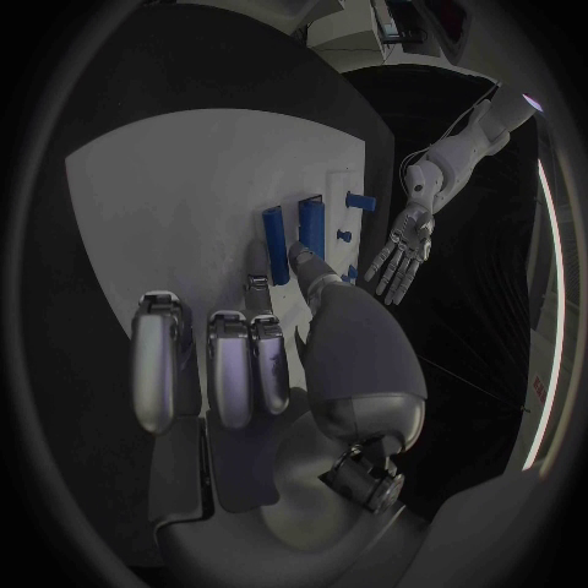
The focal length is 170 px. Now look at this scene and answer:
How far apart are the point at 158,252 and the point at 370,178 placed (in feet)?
1.373

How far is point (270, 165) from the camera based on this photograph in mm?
129

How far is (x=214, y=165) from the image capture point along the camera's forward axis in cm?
9.5

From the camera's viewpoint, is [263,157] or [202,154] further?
[263,157]

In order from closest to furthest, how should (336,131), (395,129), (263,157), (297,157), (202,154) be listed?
(202,154) < (263,157) < (297,157) < (336,131) < (395,129)

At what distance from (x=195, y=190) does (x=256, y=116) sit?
7.2 centimetres

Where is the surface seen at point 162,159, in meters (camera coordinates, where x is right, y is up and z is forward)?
(-0.077, 0.064, 0.068)

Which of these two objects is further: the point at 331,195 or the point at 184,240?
the point at 331,195

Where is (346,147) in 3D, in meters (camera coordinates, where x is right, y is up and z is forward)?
(0.088, 0.184, 0.213)

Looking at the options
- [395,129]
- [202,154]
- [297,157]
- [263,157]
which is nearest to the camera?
[202,154]

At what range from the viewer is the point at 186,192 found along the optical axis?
3.42 inches

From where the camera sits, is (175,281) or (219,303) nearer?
(175,281)

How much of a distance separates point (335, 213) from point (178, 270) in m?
0.206

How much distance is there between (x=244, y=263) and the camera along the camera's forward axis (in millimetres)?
139

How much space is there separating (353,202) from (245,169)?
0.186m

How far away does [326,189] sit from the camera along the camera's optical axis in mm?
200

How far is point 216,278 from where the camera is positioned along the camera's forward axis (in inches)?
4.77

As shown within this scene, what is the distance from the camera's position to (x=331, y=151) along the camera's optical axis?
7.38 inches

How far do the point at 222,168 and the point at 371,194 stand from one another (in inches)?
15.21

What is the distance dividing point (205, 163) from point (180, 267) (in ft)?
0.195

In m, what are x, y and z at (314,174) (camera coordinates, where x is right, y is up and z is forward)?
(0.029, 0.113, 0.175)

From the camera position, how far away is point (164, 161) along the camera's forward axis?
2.75 inches

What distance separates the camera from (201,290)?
0.114 meters
